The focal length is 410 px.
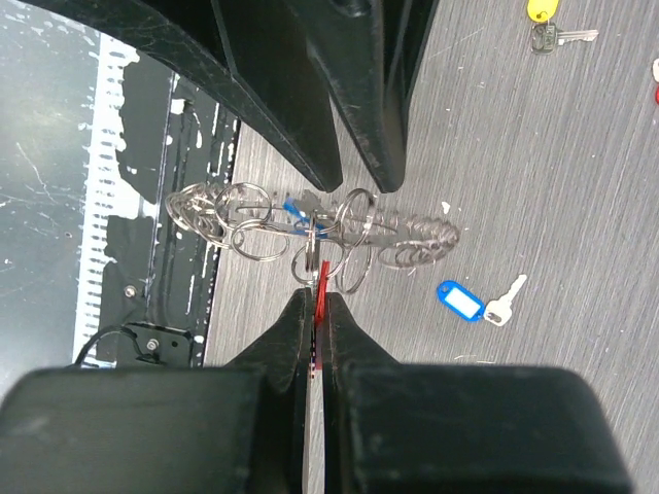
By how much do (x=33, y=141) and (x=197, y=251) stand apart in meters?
0.177

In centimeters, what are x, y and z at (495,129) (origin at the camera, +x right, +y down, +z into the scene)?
(14.7, -10.5, 34.5)

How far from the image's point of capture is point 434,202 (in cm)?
35.9

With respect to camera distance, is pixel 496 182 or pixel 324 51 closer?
pixel 324 51

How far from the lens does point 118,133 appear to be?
1.175 ft

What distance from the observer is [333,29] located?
0.269 ft

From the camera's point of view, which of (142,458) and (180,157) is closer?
(142,458)

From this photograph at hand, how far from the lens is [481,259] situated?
1.200ft

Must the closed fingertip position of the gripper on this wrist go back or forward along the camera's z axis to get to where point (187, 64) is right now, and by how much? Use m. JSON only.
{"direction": "back", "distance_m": 0.051}

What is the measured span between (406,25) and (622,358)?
0.406m

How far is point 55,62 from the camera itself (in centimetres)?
34.9

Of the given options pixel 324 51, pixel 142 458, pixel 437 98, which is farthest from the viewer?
pixel 437 98

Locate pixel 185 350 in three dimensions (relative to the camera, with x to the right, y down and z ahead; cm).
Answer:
(-13.3, 9.5, 38.9)

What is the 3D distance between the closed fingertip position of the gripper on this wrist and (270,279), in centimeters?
23.4

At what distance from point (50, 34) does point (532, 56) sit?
0.410 m

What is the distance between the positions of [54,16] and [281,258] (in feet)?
0.935

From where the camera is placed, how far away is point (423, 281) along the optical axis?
0.372m

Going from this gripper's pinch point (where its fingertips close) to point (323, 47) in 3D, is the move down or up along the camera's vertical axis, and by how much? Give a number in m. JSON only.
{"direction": "up", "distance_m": 0.062}

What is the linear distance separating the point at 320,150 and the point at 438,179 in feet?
0.778

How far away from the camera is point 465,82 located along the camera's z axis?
1.113 feet

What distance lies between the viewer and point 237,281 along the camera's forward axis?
38.0 cm

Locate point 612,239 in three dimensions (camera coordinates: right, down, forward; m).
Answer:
(0.257, -0.011, 0.357)

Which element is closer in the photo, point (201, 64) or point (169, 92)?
point (201, 64)

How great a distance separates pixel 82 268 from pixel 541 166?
43.0 centimetres

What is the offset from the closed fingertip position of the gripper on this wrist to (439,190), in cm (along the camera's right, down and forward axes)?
(10.4, -7.1, 20.7)

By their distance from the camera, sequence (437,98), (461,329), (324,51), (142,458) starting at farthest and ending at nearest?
(461,329) > (437,98) > (324,51) > (142,458)

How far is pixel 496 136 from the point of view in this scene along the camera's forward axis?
1.135ft
